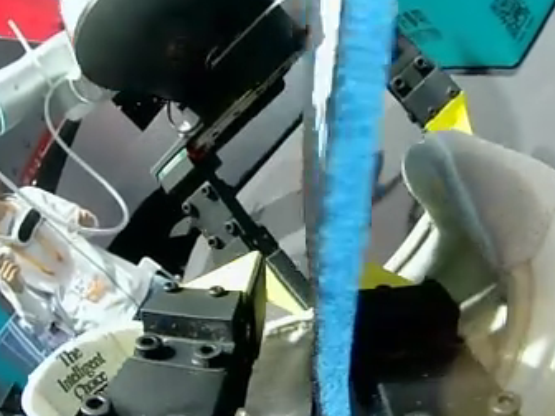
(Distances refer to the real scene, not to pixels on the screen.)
the point at [385, 175] ↔ the point at [428, 172] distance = 28.0 centimeters
sensor-to-point at [243, 294] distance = 9.4 centimeters
additional distance the point at [45, 225] beyond the point at [428, 172] = 109.7 centimeters
